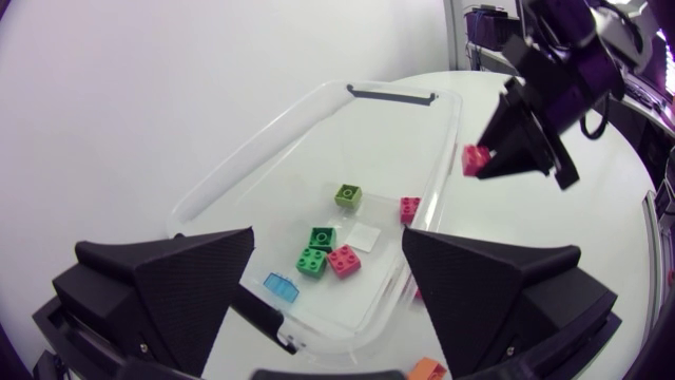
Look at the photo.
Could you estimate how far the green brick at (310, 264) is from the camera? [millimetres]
287 mm
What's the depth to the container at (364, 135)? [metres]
0.311 m
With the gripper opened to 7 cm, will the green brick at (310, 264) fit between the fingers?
yes
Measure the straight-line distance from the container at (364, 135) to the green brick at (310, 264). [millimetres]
181 mm
